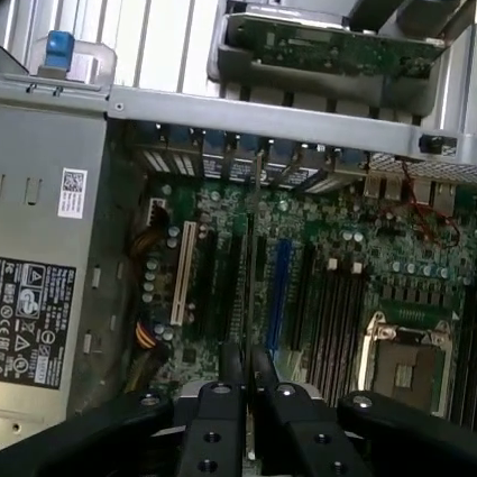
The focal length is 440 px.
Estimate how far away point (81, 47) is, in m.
0.259
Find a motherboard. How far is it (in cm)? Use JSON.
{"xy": [368, 266], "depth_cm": 37.6}
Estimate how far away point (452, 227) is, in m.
0.378
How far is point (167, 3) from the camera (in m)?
0.404
